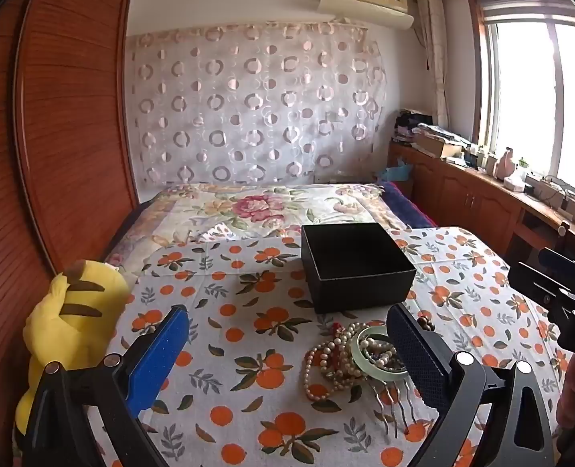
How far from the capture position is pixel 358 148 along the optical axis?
215.0 cm

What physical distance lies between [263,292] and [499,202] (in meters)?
1.472

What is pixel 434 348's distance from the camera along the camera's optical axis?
6.6 centimetres

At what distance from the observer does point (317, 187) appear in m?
1.463

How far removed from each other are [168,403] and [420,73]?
2823 mm

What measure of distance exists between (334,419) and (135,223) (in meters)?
1.126

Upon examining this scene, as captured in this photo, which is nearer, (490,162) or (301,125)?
(490,162)

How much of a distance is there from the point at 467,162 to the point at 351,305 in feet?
6.184

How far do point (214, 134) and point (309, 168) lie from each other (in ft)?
3.000

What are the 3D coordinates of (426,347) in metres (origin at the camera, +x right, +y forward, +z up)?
(0.047, 0.068, -0.039)

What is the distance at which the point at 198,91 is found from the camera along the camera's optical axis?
1.742 meters

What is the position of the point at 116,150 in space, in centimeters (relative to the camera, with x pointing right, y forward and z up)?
(-85.0, 95.8, 41.7)

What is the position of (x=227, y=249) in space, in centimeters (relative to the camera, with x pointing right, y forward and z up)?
(-10.3, 41.7, -2.7)

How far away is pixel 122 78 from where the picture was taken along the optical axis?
33.88 inches

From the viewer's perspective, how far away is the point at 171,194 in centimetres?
129.6

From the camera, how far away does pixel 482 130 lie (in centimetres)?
142.5

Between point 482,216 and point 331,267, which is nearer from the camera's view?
point 331,267

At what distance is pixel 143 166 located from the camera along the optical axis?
1950 millimetres

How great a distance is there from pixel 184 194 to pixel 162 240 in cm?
54.0

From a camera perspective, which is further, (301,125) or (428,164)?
(301,125)

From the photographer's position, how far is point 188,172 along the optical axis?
6.779 feet

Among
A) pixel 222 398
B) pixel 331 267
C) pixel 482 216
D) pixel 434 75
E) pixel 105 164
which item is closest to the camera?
pixel 222 398

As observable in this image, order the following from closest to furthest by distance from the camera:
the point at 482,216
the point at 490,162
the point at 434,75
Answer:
the point at 482,216
the point at 490,162
the point at 434,75
